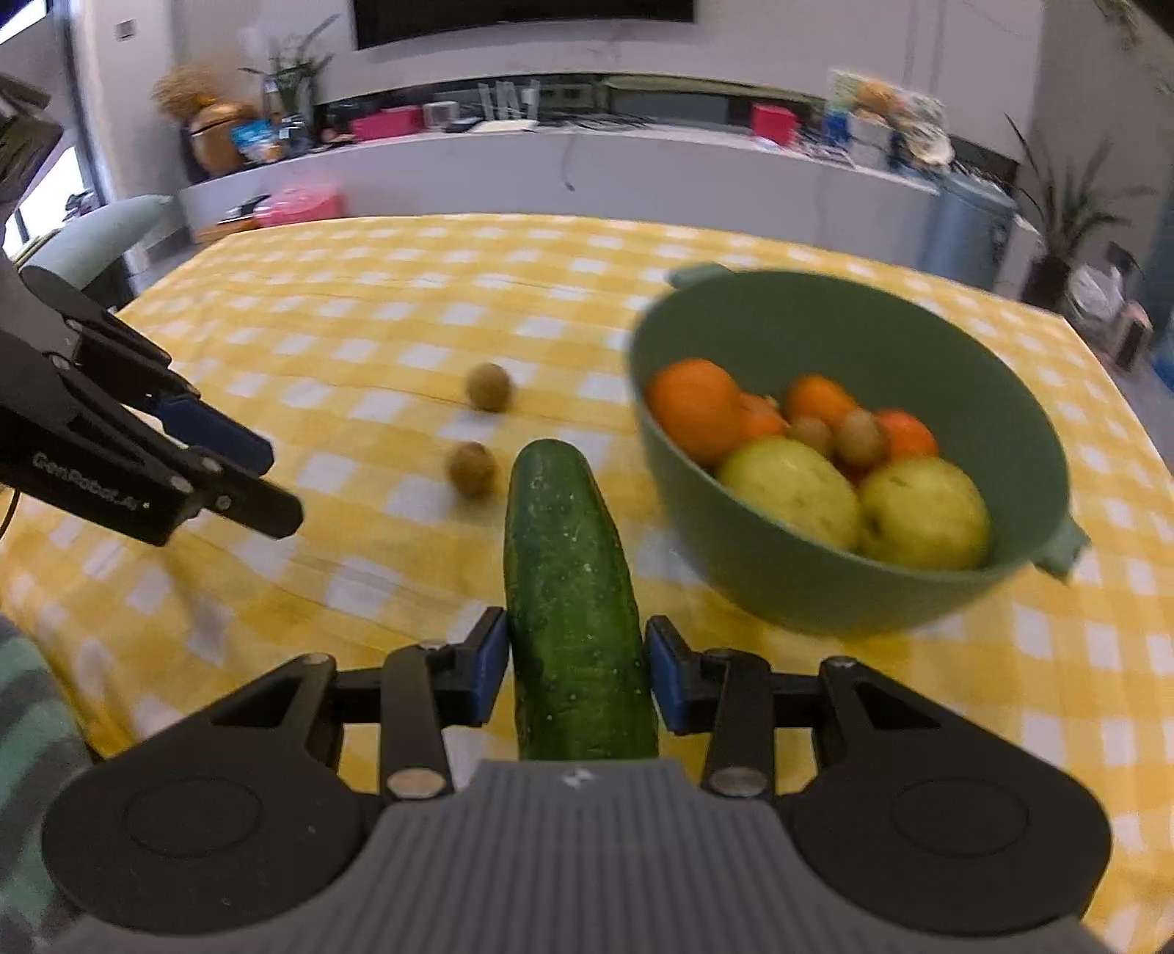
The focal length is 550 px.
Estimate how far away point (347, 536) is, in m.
0.244
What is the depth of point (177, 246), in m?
2.002
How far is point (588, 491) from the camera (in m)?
0.161
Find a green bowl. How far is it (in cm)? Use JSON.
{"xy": [772, 329], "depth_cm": 27.0}
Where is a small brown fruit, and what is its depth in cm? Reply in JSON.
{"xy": [470, 465], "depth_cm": 25.5}
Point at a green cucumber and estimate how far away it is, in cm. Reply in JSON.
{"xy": [580, 671], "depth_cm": 12.0}
